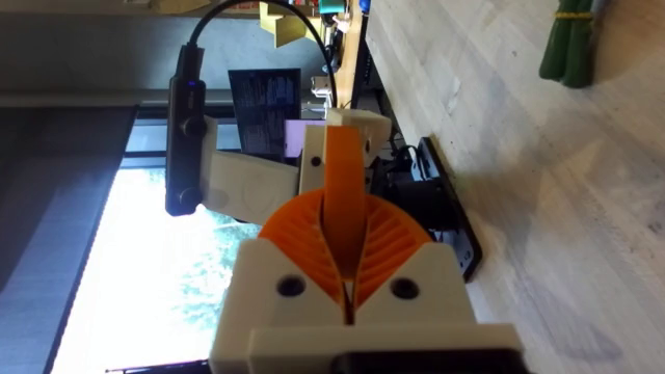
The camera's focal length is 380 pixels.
delta depth the surface at (154,72) vs the surface at (238,298)?
Options: 1372 mm | 2757 mm

2757 mm

Okay, the surface at (240,321) versus the surface at (49,142): which one's closer to the camera?
Options: the surface at (49,142) | the surface at (240,321)

the surface at (240,321)

How far would I have to move to get from the surface at (491,77) to the surface at (154,72) in a straight line?
Options: 1551 mm | 5864 mm | 3016 mm | 11401 mm

3016 mm

What distance separates the surface at (614,179) from the camera?
Options: 239 mm | 143 mm | 662 mm | 397 mm

239 mm

Please compare the surface at (491,77) and the surface at (444,104) and say which is nearer to the camera.
Options: the surface at (491,77) | the surface at (444,104)

the surface at (491,77)

Can you measure the surface at (614,179) to the surface at (238,298)?
Options: 376 mm | 243 mm

243 mm

need distance the surface at (240,321) to the surface at (49,142)
Options: 1795 mm | 928 mm | 3469 mm

3469 mm

